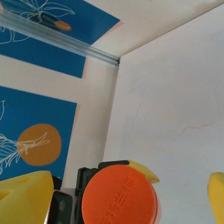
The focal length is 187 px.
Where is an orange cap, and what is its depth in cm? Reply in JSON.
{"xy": [119, 198], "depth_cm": 12.1}
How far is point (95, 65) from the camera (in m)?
0.839
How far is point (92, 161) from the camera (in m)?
0.820
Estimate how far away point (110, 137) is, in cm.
75.7
